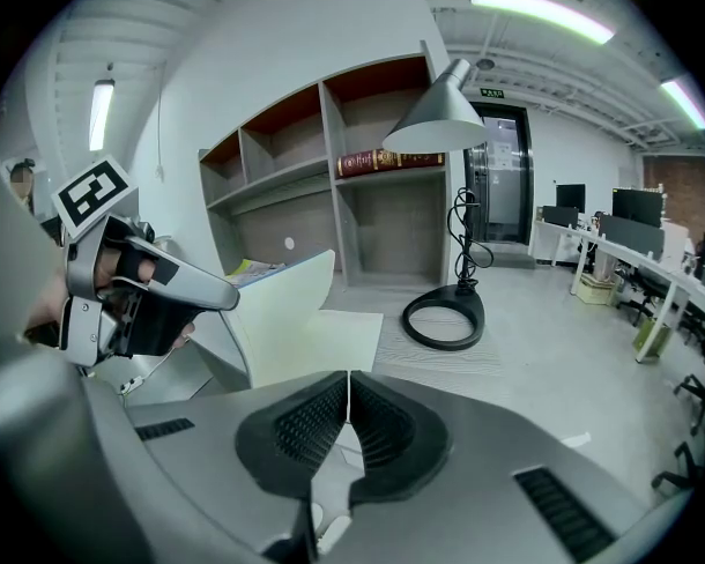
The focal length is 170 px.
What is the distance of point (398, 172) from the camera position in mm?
325

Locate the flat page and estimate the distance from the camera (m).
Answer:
(329, 339), 0.289 m

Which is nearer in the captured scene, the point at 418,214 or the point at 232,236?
the point at 418,214

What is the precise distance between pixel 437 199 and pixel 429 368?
1.401ft

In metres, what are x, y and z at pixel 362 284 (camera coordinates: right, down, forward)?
(0.028, 0.008, 0.492)

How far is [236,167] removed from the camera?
599 mm

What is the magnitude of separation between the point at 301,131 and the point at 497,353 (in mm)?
776

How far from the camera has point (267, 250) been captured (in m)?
0.733

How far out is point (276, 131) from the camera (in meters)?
0.486

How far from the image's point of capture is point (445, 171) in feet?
0.951

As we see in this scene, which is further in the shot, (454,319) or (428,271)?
(428,271)

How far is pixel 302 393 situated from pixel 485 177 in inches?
143.28

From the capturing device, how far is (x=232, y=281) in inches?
24.63

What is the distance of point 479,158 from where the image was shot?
2192 mm

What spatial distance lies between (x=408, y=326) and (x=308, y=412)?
246 millimetres

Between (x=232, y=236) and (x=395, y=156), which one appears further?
(x=232, y=236)

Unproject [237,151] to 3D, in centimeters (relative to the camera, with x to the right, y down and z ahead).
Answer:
(-47.7, -54.2, 54.9)

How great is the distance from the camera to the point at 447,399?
6.2 cm
